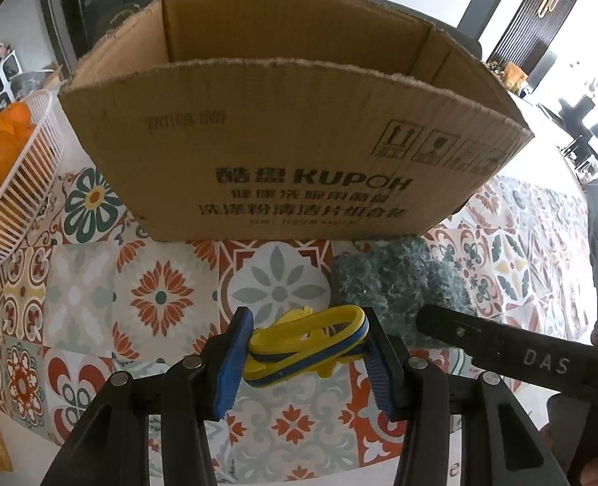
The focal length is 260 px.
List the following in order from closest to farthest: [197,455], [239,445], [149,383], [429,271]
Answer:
1. [197,455]
2. [149,383]
3. [239,445]
4. [429,271]

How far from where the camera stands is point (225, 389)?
2.63 inches

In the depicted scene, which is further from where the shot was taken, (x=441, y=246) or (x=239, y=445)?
(x=441, y=246)

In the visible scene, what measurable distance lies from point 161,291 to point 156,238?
0.04 meters

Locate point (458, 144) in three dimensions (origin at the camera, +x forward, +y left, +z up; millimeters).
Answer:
(102, -77, 48)

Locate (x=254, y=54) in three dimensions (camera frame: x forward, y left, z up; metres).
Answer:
(0.179, 0.039, 0.163)

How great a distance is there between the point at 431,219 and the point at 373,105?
0.12 m

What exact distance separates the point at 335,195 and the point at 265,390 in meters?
0.14

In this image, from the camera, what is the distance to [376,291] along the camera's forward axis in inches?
6.81

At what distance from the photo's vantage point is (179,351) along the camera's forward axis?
16.3 centimetres

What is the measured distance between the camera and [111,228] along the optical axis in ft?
0.63

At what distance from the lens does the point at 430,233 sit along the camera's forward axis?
0.23 metres

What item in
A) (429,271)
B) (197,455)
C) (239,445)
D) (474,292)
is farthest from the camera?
(474,292)

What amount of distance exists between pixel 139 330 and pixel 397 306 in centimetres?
19.4

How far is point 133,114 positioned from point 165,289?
13.9 centimetres

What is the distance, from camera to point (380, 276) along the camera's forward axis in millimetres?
179

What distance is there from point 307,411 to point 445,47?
30.4 centimetres

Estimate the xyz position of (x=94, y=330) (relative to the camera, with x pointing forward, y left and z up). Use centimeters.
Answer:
(15.5, 16.8, -7.0)

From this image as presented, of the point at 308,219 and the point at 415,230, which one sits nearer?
the point at 308,219

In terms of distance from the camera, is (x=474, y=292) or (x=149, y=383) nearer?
(x=149, y=383)

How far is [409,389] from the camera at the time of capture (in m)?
0.06

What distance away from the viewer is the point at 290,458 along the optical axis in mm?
140

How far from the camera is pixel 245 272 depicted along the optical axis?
7.60 inches
